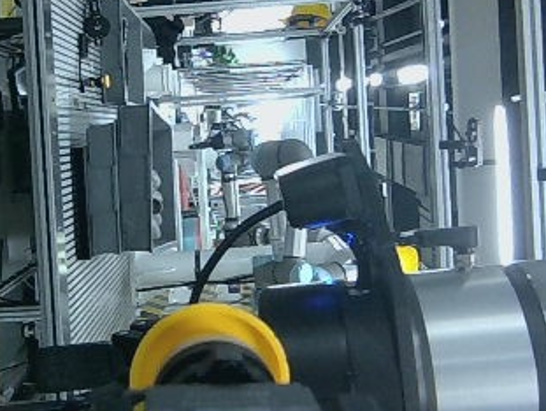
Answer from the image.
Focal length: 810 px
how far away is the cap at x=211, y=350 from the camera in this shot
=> 179 millimeters.
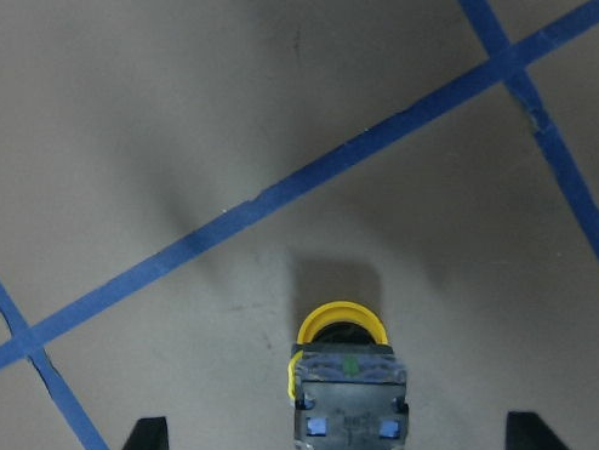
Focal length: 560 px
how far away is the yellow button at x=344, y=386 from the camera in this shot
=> 177 millimeters.
